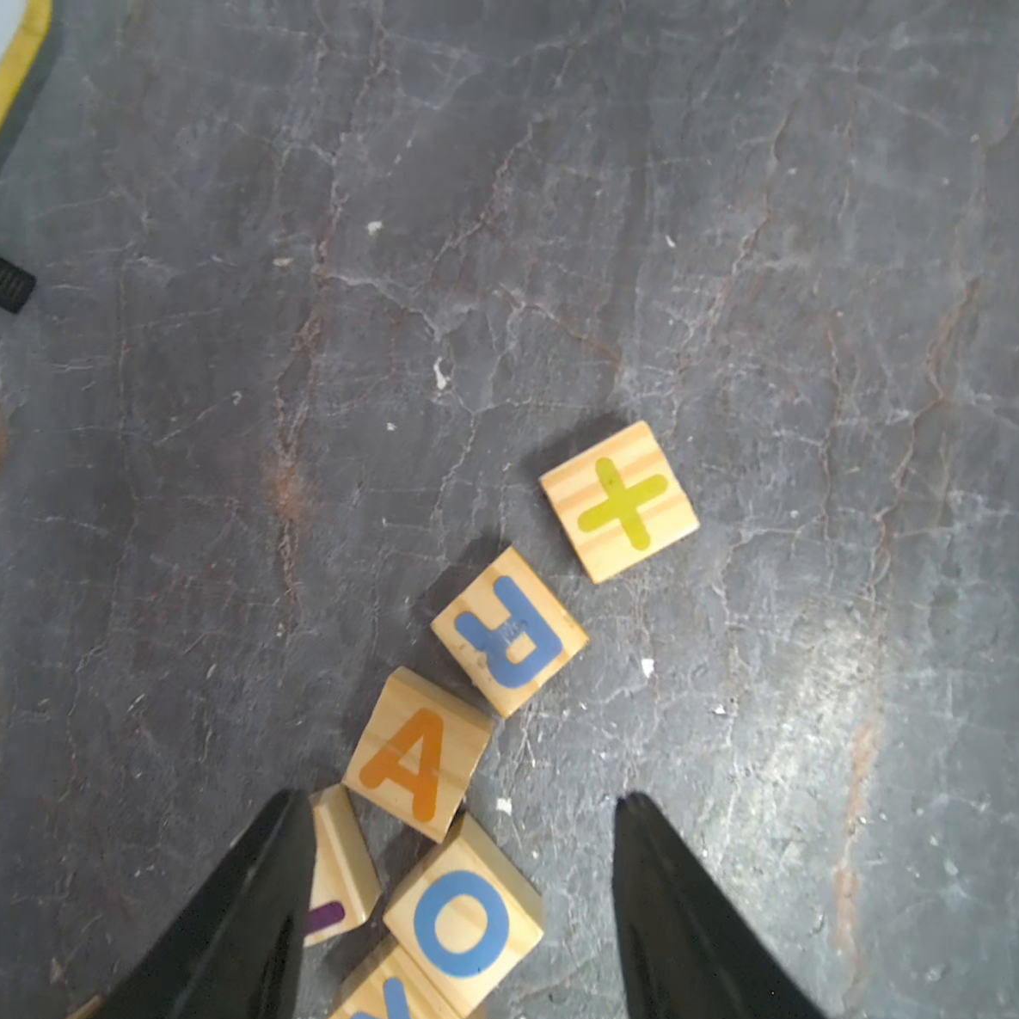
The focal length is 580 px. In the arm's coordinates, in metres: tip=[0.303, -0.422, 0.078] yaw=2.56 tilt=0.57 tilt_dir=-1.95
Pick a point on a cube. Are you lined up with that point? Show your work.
Cube: at (464, 908)
Spot straight below the gripper: (483, 734)
Offset right in the image ≈ -0.005 m
Offset up in the image ≈ -0.039 m
Image right, in the arm's axes = (cos(yaw), sin(yaw)) = (cos(2.56), sin(2.56)) = (-0.836, 0.549)
Image up, in the arm's axes = (-sin(yaw), cos(yaw)) = (-0.549, -0.836)
Move = offset right · image right + offset up · image up = -0.005 · (-0.836, 0.549) + (-0.039) · (-0.549, -0.836) = (0.026, 0.030) m
Target = tip + move = (0.303, -0.422) + (0.026, 0.030) = (0.329, -0.392) m
Distance to move = √(0.026² + 0.030²) = 0.040 m
Lined up (within 0.02 m)? 0.040 ≥ 0.02, so no
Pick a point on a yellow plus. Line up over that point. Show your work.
Yellow plus: at (619, 506)
Spot straight below the gripper: (483, 734)
Offset right in the image ≈ 0.034 m
Offset up in the image ≈ 0.054 m
Image right, in the arm's axes = (cos(yaw), sin(yaw)) = (cos(2.56), sin(2.56)) = (-0.836, 0.549)
Image up, in the arm's axes = (-sin(yaw), cos(yaw)) = (-0.549, -0.836)
Move = offset right · image right + offset up · image up = 0.034 · (-0.836, 0.549) + 0.054 · (-0.549, -0.836) = (-0.058, -0.026) m
Target = tip + move = (0.303, -0.422) + (-0.058, -0.026) = (0.245, -0.448) m
Distance to move = √((-0.058)² + (-0.026)²) = 0.064 m
Lined up before the move (within 0.02 m)? 0.064 ≥ 0.02, so no
